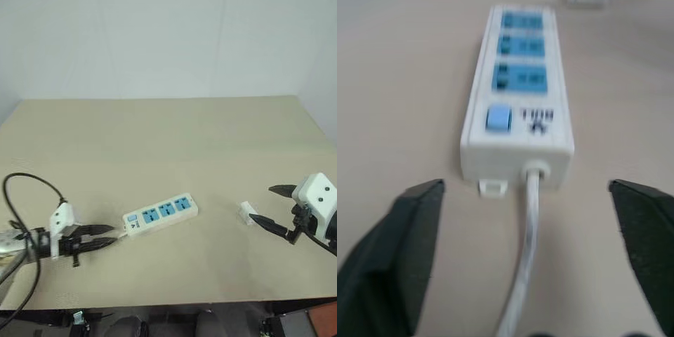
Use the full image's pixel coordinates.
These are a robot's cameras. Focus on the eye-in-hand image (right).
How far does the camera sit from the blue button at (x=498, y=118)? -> Somewhere near 14.4 centimetres.
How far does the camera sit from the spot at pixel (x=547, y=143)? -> Somewhere near 13.9 centimetres.
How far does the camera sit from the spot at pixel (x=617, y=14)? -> Somewhere near 32.1 centimetres.
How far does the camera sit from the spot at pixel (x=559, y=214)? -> Somewhere near 15.2 centimetres.
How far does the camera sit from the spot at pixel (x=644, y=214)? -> Somewhere near 8.1 centimetres.
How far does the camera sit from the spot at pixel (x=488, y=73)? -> Somewhere near 17.6 centimetres.
